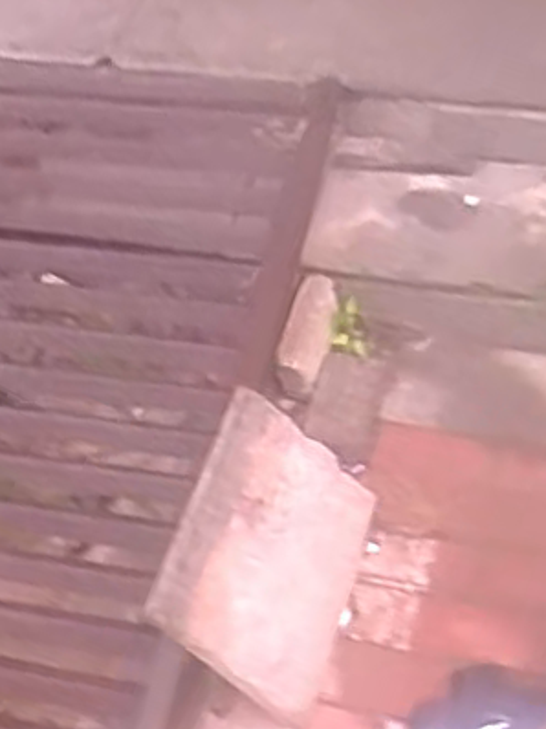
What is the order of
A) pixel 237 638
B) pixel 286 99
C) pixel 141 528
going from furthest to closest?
pixel 286 99 → pixel 141 528 → pixel 237 638

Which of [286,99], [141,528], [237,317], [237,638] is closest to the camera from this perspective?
[237,638]

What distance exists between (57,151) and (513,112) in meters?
0.771

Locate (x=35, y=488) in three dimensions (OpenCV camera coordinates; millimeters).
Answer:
(-339, 176, 1545)

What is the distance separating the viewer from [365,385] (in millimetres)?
1715

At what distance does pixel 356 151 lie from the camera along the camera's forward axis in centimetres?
197.1

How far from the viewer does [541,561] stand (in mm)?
1582

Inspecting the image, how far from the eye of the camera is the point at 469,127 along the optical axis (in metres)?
1.961

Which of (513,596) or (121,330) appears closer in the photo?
(513,596)

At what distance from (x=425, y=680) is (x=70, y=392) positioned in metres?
0.666

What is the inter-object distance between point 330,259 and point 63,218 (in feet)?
1.443

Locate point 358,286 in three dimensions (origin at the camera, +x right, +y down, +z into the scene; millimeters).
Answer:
(142, -125, 1865)

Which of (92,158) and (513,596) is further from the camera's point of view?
(92,158)

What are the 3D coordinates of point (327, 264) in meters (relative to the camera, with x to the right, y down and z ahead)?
(0.090, -0.161, 1.870)

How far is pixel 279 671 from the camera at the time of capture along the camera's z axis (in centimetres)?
134.3

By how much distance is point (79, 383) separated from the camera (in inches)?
64.68

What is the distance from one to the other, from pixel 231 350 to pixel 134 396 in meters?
0.158

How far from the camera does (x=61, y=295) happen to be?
174.1 cm

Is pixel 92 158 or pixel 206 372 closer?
pixel 206 372

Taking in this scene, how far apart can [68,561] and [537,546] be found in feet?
2.249

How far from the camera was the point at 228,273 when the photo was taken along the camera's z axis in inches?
67.39

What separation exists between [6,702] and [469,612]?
65.3cm

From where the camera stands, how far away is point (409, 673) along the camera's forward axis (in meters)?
1.453
